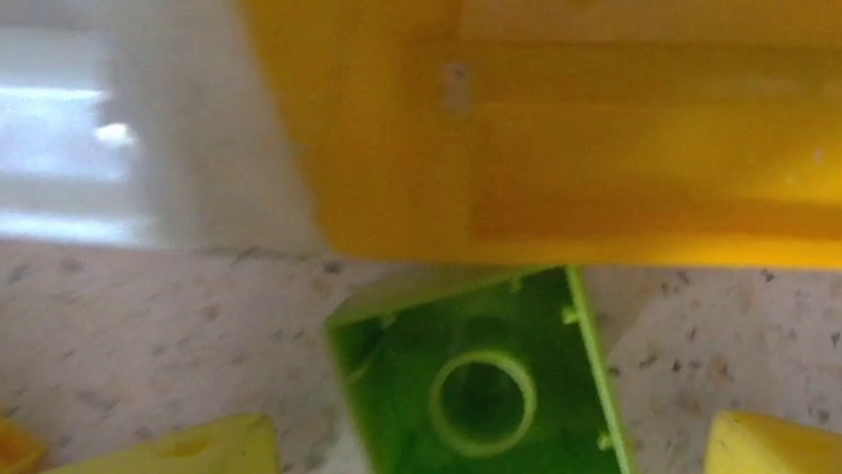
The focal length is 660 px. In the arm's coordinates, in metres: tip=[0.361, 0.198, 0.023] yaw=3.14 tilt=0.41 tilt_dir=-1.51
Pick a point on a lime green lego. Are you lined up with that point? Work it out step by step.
Lime green lego: pixel (506, 431)
Where the gripper would land: (491, 447)
Offset right in the picture ≈ 0.002 m
Offset up in the picture ≈ 0.006 m
Picture right, in the arm's axes = (cos(yaw), sin(yaw)) = (cos(3.14), sin(3.14)) = (-1.000, 0.002)
Picture up, in the arm's axes = (-sin(yaw), cos(yaw)) = (-0.002, -1.000)
Move = offset right * picture right + offset up * picture up = 0.002 * (-1.000, 0.002) + 0.006 * (-0.002, -1.000) = (-0.002, -0.006) m
Target = tip + move = (0.361, 0.198) + (-0.002, -0.006) = (0.359, 0.192) m
Distance to move = sqrt((-0.002)^2 + (-0.006)^2) = 0.006 m
Lined up (within 0.02 m)? 0.006 < 0.02, so yes
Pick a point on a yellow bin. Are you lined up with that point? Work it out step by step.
Yellow bin: pixel (785, 89)
Where the gripper would land: (491, 447)
Offset right in the picture ≈ 0.025 m
Offset up in the picture ≈ 0.045 m
Picture right, in the arm's axes = (cos(yaw), sin(yaw)) = (cos(3.14), sin(3.14)) = (-1.000, 0.002)
Picture up, in the arm's axes = (-sin(yaw), cos(yaw)) = (-0.002, -1.000)
Move = offset right * picture right + offset up * picture up = 0.025 * (-1.000, 0.002) + 0.045 * (-0.002, -1.000) = (-0.025, -0.045) m
Target = tip + move = (0.361, 0.198) + (-0.025, -0.045) = (0.336, 0.153) m
Distance to move = sqrt((-0.025)^2 + (-0.045)^2) = 0.051 m
Lined up (within 0.02 m)? 0.051 >= 0.02, so no
